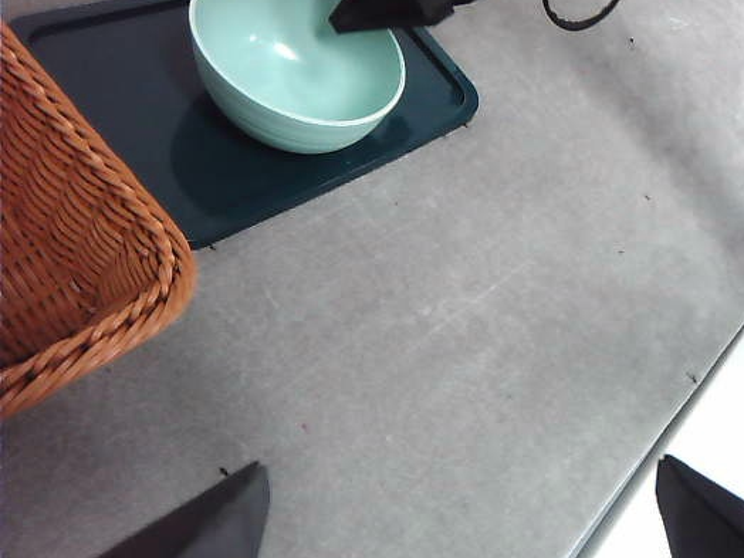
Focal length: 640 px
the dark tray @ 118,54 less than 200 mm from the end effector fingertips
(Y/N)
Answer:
N
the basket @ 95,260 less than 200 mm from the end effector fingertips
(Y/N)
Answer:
N
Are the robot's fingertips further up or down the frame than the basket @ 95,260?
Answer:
down
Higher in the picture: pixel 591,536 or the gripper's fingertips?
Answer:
the gripper's fingertips
